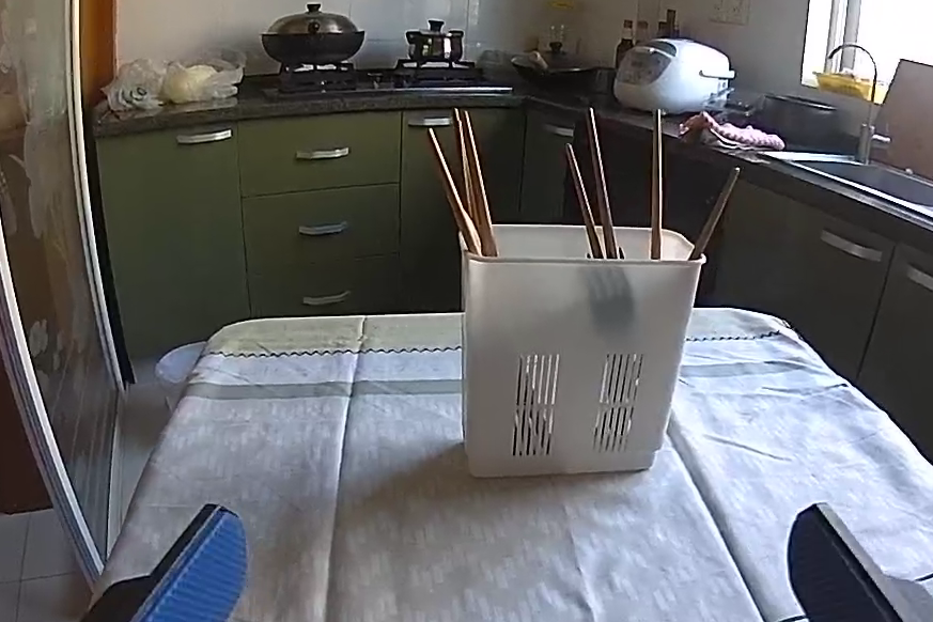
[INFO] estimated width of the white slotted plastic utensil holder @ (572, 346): 136 millimeters
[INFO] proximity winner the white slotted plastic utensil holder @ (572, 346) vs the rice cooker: the white slotted plastic utensil holder
